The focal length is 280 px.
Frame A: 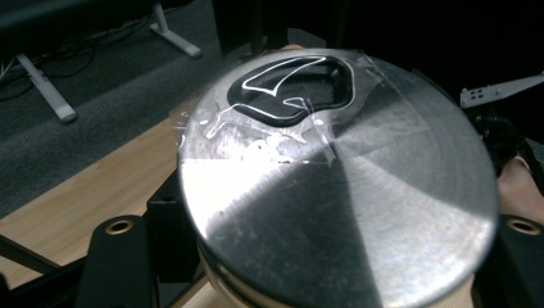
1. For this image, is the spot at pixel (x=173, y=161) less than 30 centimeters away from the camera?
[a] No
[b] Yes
a
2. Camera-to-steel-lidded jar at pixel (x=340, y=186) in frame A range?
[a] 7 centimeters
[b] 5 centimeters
a
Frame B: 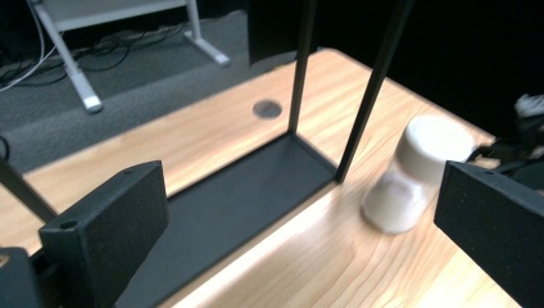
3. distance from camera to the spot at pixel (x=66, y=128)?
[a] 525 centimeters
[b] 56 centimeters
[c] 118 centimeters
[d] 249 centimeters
c
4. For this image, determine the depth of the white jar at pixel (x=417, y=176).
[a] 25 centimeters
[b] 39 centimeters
a
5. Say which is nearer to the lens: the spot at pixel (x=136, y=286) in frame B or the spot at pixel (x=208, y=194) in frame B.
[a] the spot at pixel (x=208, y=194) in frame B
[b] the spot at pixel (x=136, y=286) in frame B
b
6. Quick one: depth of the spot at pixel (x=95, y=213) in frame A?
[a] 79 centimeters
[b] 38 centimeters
b
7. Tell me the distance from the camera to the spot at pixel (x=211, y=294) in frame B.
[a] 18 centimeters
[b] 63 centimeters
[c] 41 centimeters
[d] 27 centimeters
d
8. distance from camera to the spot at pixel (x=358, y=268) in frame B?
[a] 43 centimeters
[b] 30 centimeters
b
